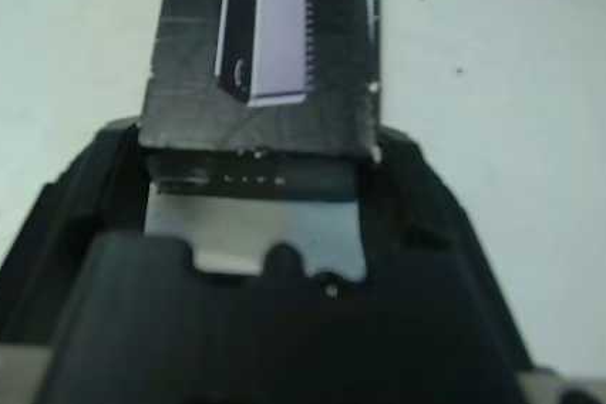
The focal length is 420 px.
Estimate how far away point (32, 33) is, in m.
0.149
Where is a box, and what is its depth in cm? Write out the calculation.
Location: (263, 91)
Edge pixels: (160, 21), (370, 30)
Apparent span = sqrt((370 - 160)^2 + (30 - 21)^2) = 210 px
True span ≈ 5.4 cm
Distance from the camera = focal length * true span / apparent span = 420 * 5.4 / 210 = 10.8 cm
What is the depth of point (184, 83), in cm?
10.0
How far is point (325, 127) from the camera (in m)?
0.094
